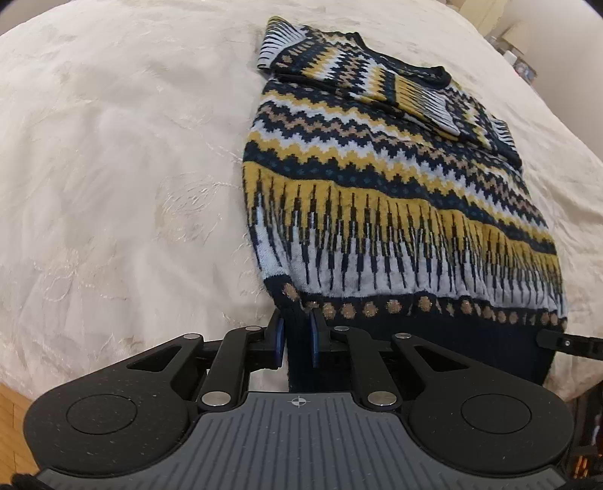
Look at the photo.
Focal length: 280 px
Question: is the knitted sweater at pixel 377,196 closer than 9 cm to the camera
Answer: No

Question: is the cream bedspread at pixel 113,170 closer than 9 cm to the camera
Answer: No

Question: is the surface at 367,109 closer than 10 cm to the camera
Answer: No

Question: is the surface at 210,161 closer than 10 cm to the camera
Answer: No

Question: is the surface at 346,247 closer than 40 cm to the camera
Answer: Yes

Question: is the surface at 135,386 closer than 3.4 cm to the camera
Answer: No

